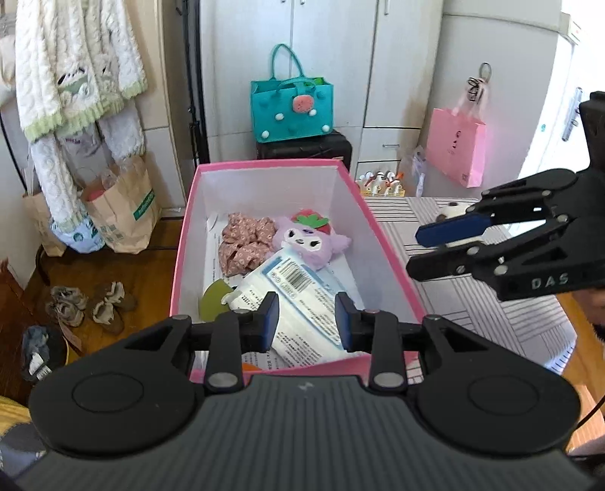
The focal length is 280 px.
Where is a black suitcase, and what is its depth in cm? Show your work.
Position in the image: (332, 145)
Endpoints: (275, 142), (352, 151)
Size in pixels = √((352 - 275)² + (151 - 142)²) = 78 px
Actual size ≈ 29.8 cm
Depth = focal length × actual size / size in pixels = 280 × 29.8 / 78 = 107.0 cm
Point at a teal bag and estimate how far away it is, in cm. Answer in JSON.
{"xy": [293, 108], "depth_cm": 90.1}
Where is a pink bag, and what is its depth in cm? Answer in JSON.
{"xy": [456, 132], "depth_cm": 97.1}
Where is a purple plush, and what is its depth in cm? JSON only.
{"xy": [316, 246], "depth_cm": 34.9}
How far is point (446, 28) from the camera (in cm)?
95.1
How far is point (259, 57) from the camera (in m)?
0.917
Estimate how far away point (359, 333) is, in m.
0.104
